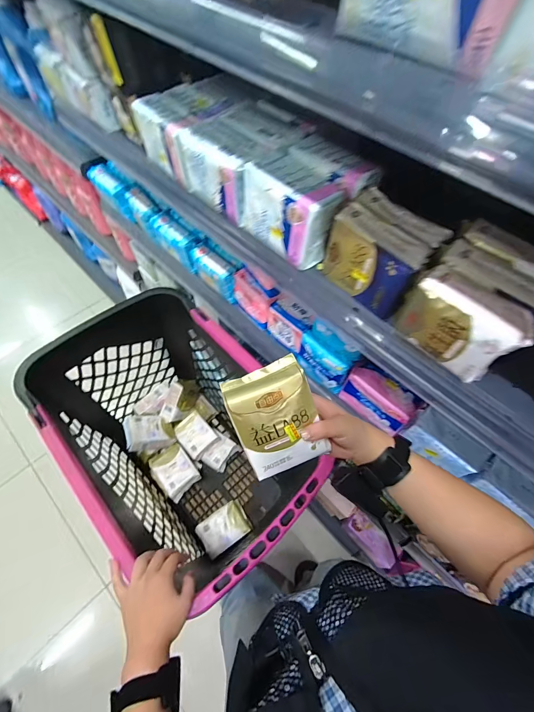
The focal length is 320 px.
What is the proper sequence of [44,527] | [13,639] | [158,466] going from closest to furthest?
[158,466]
[13,639]
[44,527]

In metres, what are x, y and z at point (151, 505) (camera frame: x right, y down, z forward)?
(-0.265, 0.344, 0.721)

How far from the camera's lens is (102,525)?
0.47 meters

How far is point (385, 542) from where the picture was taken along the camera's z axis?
97.5 centimetres

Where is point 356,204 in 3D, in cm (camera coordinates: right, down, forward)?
(11.1, -18.7, 39.3)

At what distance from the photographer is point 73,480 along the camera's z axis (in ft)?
1.67

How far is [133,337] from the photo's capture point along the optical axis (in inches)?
30.39

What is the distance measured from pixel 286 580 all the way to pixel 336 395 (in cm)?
91.2

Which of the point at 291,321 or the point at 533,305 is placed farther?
the point at 291,321

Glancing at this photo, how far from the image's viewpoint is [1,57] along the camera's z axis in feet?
3.03

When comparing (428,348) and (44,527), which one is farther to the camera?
(44,527)

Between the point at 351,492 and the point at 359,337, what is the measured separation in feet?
0.67

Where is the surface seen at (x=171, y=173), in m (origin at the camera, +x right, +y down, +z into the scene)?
(-0.160, -0.305, 0.540)

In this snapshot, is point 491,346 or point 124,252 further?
point 124,252

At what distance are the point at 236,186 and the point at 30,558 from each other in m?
1.76

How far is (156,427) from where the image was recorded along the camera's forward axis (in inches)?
34.51

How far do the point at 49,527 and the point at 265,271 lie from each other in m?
1.66

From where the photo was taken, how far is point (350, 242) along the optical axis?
1.243 ft

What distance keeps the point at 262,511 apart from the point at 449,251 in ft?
2.68

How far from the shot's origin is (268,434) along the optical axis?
13.37 inches

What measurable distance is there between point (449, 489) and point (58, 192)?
1643 mm

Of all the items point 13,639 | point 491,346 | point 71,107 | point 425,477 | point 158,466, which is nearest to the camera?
point 491,346

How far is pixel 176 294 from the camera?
71.2cm
